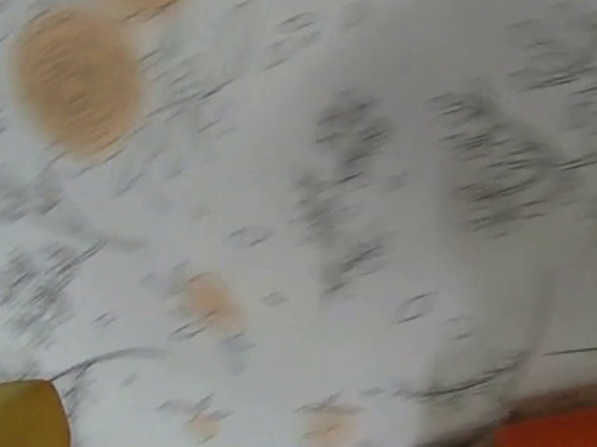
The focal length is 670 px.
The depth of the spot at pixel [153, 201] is 18 centimeters.
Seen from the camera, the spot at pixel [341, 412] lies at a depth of 18 centimeters.
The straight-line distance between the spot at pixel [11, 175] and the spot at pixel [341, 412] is 11 centimeters.
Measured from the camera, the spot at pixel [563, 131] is 13 centimeters away.
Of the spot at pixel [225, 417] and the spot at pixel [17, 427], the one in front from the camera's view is the spot at pixel [17, 427].
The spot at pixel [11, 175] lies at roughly 20 centimeters from the camera.
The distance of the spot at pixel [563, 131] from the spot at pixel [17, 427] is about 11 centimeters.
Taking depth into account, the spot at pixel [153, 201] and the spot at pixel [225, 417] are 6 centimeters apart.
